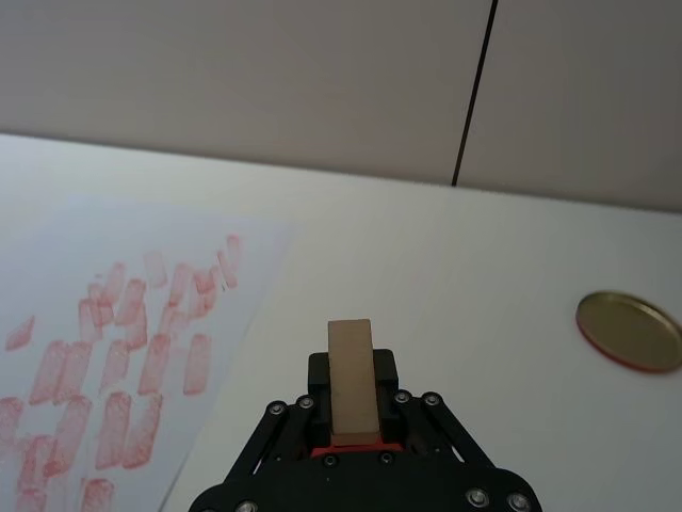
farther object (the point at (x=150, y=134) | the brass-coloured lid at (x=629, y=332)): The point at (x=150, y=134).
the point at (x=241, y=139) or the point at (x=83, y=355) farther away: The point at (x=241, y=139).
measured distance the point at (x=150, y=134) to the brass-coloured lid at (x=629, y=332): 448 millimetres.
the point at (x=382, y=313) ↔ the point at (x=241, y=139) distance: 235 millimetres.
